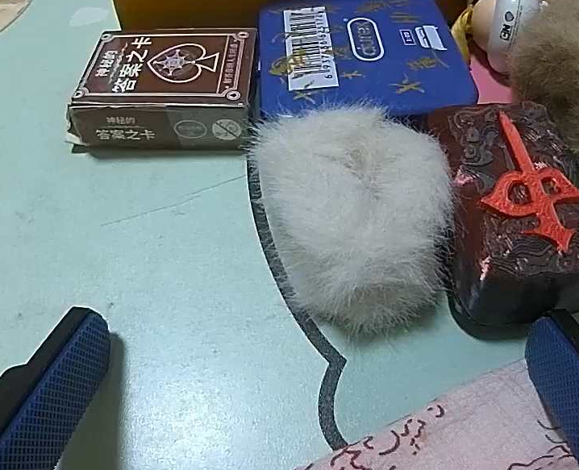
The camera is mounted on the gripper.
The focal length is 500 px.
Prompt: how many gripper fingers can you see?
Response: Two

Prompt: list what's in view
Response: A brown card box, a blue box with a barcode, a fluffy white item, a dark block with a red emblem, a brown fuzzy item, part of a small pale rounded object, a pink patterned material and two gripper fingers.

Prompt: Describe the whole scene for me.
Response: Several small items sit close together on a pale green surface with a dark curved line on it. A fluffy white item is in the middle, with boxes behind it and a dark block with a red emblem to its right. Blue textured gripper fingers show at both sides, and a pink patterned material lies at the lower right.

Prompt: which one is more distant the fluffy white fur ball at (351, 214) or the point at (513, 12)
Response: That's the point at (513, 12).

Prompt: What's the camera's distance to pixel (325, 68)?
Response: Around 14.1cm.

